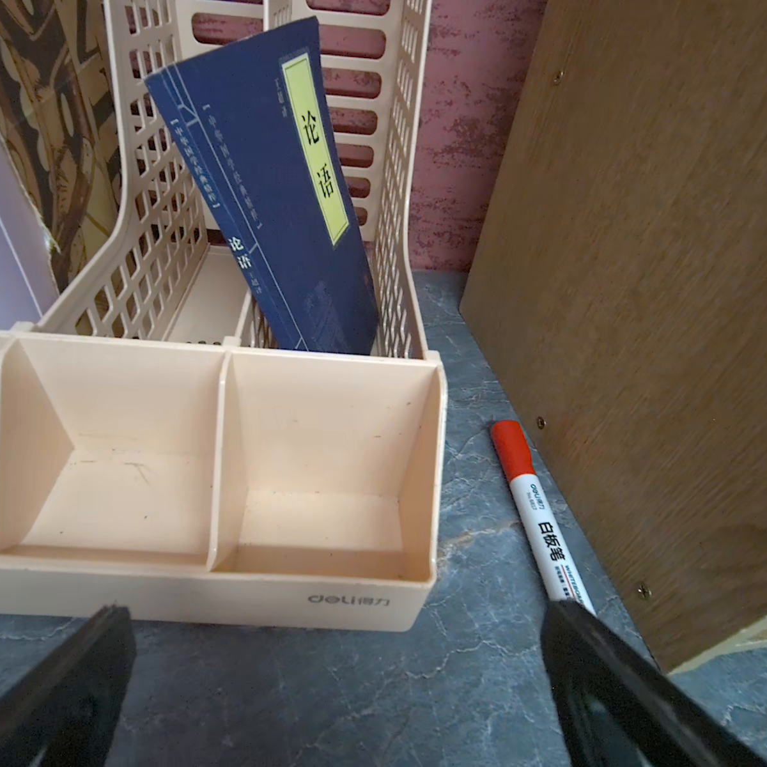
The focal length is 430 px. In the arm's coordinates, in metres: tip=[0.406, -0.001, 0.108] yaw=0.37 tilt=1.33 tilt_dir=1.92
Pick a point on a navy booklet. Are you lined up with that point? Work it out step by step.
Navy booklet: at (243, 97)
Where the gripper would land, going straight down: (317, 742)
Offset right in the picture ≈ -0.046 m
Offset up in the picture ≈ 0.182 m
Picture right, in the arm's axes = (cos(yaw), sin(yaw)) = (cos(0.37), sin(0.37)) = (0.932, 0.362)
Picture up, in the arm's axes = (-sin(yaw), cos(yaw)) = (-0.362, 0.932)
Move = offset right × picture right + offset up × picture up = -0.046 × (0.932, 0.362) + 0.182 × (-0.362, 0.932) = (-0.109, 0.153) m
Target = tip + move = (0.406, -0.001) + (-0.109, 0.153) = (0.297, 0.152) m
Distance to move = √((-0.109)² + 0.153²) = 0.188 m
Lined up (within 0.02 m)? 0.188 ≥ 0.02, so no
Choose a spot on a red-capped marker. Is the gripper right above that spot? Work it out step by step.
Red-capped marker: at (558, 571)
Where the gripper would land, going straight down: (317, 742)
Offset right in the picture ≈ 0.109 m
Offset up in the picture ≈ 0.057 m
Picture right, in the arm's axes = (cos(yaw), sin(yaw)) = (cos(0.37), sin(0.37)) = (0.932, 0.362)
Picture up, in the arm's axes = (-sin(yaw), cos(yaw)) = (-0.362, 0.932)
Move = offset right × picture right + offset up × picture up = 0.109 × (0.932, 0.362) + 0.057 × (-0.362, 0.932) = (0.081, 0.093) m
Target = tip + move = (0.406, -0.001) + (0.081, 0.093) = (0.487, 0.092) m
Distance to move = √(0.081² + 0.093²) = 0.123 m
Lined up (within 0.02 m)? 0.123 ≥ 0.02, so no
